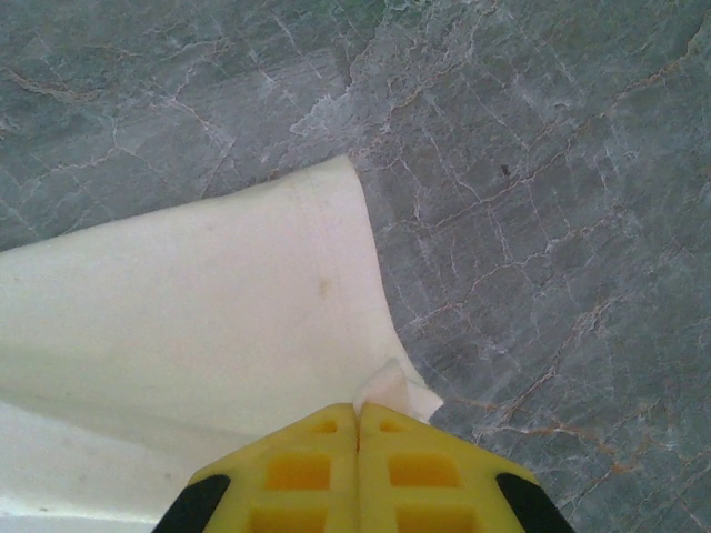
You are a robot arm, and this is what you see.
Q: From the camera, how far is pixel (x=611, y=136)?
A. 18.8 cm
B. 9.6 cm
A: A
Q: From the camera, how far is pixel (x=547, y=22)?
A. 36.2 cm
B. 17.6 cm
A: B
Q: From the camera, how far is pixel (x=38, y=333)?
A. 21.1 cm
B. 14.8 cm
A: B
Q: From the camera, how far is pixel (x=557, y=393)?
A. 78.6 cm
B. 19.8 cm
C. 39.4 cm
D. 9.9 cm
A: B
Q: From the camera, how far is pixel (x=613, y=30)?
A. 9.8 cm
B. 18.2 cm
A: B
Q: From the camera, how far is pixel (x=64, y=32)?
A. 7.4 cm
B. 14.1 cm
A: B
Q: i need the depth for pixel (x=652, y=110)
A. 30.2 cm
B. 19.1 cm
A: B
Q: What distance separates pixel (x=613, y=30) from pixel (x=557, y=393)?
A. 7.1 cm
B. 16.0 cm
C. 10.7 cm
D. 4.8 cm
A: B
